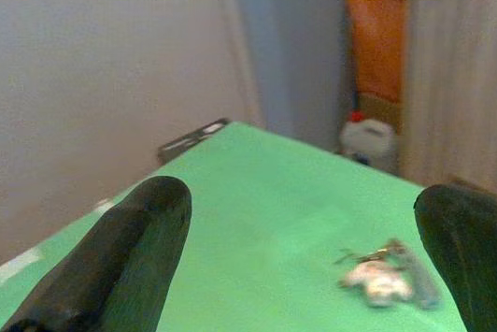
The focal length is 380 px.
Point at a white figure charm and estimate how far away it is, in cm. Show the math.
Pixel: (384, 282)
Endpoints: (355, 268), (404, 300)
Size in the image = √((404 - 355)² + (300 - 268)²) = 59 px
Real size ≈ 4.8 cm
Distance = focal length × real size / size in the image = 380 × 4.8 / 59 = 30.9 cm
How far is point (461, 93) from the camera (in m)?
0.804
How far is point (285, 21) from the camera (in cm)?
98.8
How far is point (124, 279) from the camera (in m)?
0.064
